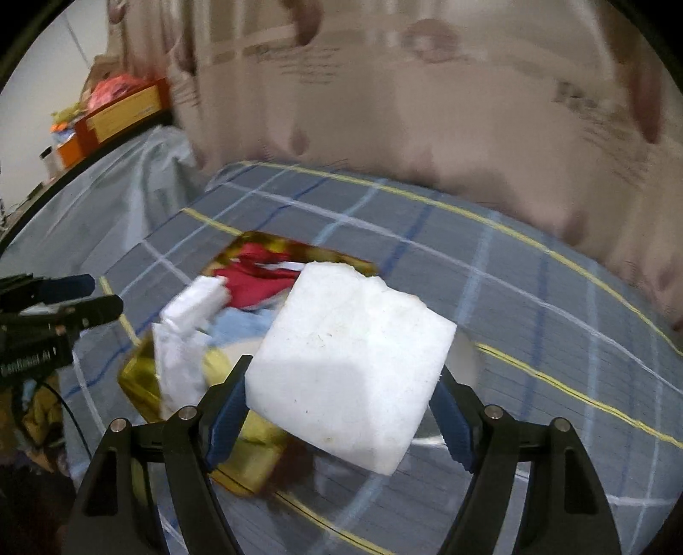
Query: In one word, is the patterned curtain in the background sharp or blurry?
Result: Blurry
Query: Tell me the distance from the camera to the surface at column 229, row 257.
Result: Looks like 29.0 cm.
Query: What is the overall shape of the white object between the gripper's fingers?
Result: It is a roughly square block.
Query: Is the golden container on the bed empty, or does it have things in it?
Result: The golden container has several things in it.
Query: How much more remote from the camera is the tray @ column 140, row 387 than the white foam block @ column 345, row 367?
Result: Around 11.1 cm, I think.
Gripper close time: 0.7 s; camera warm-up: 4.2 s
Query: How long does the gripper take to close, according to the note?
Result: The gripper takes 0.7 s to close.
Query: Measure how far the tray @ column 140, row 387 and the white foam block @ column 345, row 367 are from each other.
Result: I get 24.8 cm.
